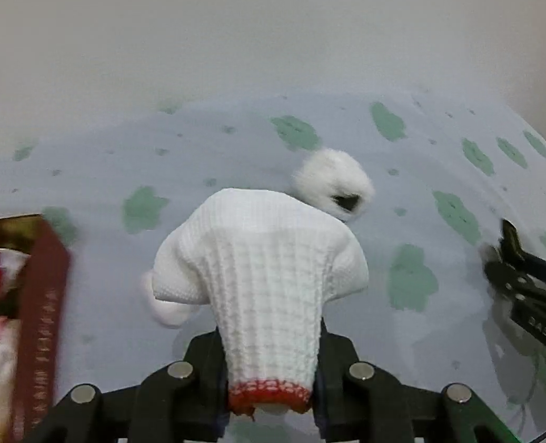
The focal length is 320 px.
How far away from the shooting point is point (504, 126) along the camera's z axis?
0.44 meters

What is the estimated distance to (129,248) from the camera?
258 mm

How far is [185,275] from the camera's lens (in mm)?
106

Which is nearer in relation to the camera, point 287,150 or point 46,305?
point 46,305

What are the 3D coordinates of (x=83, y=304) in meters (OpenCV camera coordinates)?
(-0.151, 0.066, 0.221)

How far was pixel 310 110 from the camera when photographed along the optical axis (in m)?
0.40

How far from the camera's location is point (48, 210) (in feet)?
0.91

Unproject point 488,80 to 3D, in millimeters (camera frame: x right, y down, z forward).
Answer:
(370, -241, 425)

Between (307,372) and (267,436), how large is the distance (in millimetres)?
134

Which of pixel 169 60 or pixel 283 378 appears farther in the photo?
pixel 169 60

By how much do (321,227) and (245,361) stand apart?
0.05 meters

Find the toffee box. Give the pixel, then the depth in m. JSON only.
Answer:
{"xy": [39, 322], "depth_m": 0.180}

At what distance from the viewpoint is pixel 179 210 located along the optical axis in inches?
11.27

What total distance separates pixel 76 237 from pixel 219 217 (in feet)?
0.72

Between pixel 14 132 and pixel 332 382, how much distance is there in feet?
1.53

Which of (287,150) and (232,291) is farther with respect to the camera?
(287,150)

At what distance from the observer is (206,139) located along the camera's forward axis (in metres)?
0.35

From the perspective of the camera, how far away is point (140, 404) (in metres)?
0.06

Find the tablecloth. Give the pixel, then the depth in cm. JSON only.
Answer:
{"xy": [381, 185], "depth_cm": 32.2}
